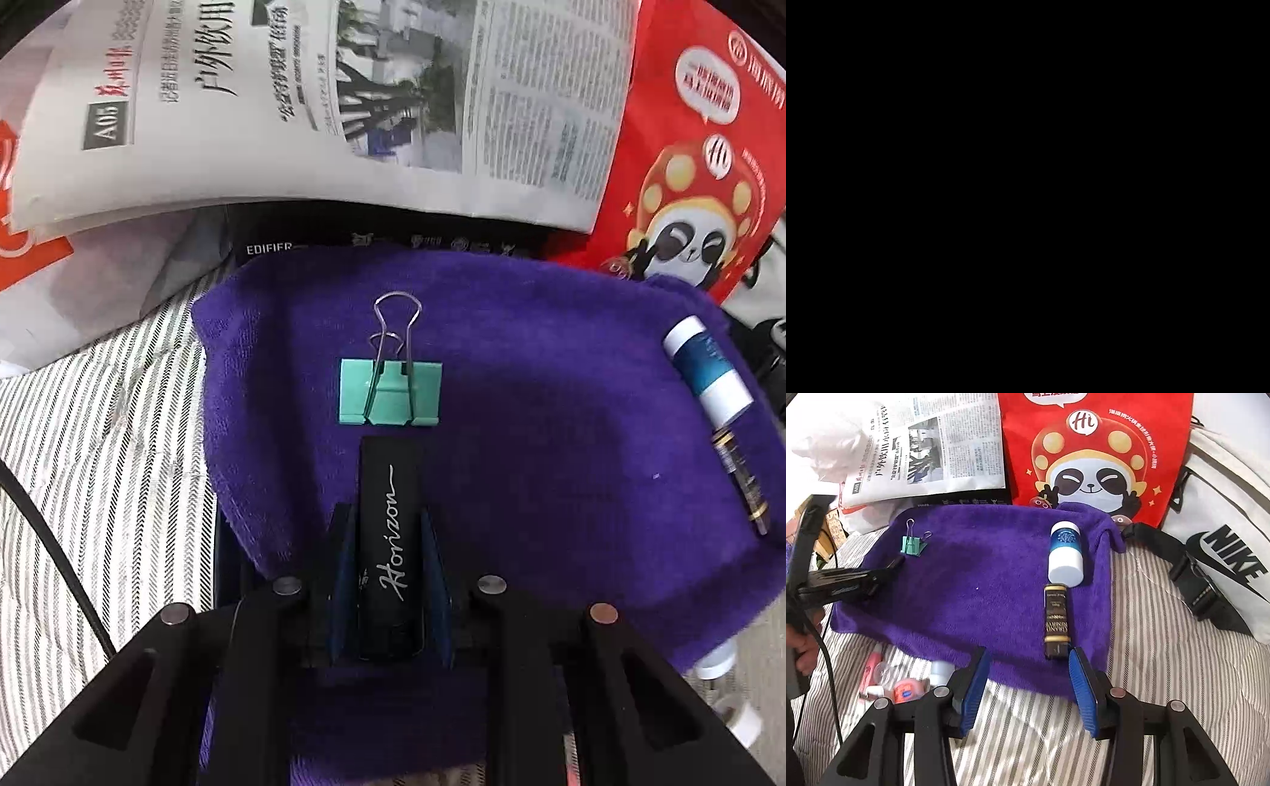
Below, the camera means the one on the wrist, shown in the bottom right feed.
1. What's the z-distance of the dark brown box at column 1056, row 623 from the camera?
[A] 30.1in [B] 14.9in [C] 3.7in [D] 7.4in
D
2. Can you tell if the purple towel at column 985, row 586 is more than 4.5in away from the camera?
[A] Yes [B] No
A
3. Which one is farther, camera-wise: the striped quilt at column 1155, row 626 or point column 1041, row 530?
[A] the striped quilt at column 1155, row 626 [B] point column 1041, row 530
B
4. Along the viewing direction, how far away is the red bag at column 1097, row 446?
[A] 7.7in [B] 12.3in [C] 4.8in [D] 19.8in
A
